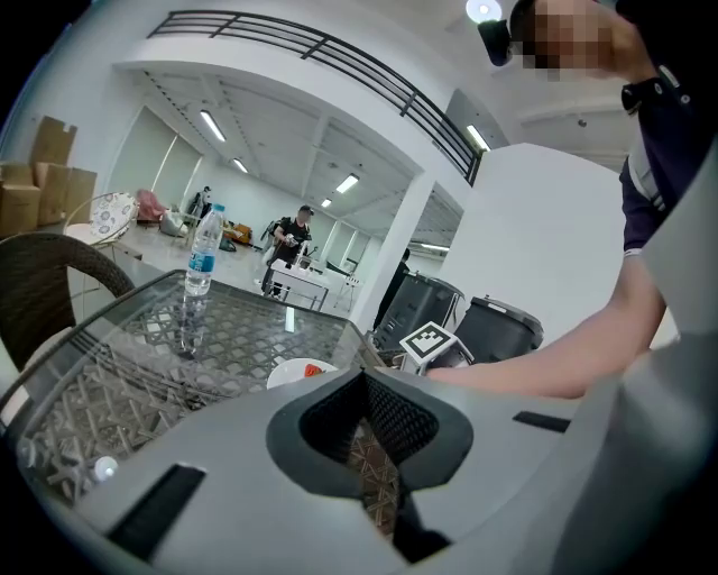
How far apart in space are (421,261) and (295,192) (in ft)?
14.538

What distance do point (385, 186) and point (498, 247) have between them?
228.1 cm

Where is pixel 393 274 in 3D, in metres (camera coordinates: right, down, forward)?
(0.401, -0.146, 2.046)

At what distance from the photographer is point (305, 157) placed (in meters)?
2.819

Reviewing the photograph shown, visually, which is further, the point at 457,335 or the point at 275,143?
the point at 275,143

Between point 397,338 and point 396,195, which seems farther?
point 396,195

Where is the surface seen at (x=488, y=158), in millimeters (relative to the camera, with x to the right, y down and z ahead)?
(2050, -2045, 1939)

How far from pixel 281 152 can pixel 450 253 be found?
12.374 feet

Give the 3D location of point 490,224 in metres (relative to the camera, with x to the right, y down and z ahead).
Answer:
(1.685, -0.809, 1.805)

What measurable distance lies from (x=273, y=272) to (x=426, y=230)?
3835 millimetres

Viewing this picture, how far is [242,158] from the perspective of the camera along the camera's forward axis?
3.309 meters

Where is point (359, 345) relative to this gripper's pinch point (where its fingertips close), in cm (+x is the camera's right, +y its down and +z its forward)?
(-1.1, 12.5, 38.8)

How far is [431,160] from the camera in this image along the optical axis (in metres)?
1.742

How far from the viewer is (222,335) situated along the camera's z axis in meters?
0.273

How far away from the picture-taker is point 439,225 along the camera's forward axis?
11.532 ft

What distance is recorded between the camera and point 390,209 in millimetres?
3842

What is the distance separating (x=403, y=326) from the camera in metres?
1.550

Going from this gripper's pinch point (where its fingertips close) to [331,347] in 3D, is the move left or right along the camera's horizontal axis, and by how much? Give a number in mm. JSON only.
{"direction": "left", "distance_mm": 84}

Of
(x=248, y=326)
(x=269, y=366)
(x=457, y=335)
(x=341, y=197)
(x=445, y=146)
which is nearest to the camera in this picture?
(x=269, y=366)

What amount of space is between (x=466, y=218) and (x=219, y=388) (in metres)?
2.868

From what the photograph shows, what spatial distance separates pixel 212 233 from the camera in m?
0.299

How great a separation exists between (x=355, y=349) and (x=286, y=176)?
202.02 inches

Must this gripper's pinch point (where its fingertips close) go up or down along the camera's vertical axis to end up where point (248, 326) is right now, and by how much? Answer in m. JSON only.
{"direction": "down", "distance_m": 0.038}

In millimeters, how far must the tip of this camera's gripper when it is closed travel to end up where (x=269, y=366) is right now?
255

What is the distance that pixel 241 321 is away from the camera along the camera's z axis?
1.127ft

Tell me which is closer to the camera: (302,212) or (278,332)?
(278,332)

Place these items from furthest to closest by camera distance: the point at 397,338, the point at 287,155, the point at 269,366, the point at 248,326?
1. the point at 287,155
2. the point at 397,338
3. the point at 248,326
4. the point at 269,366
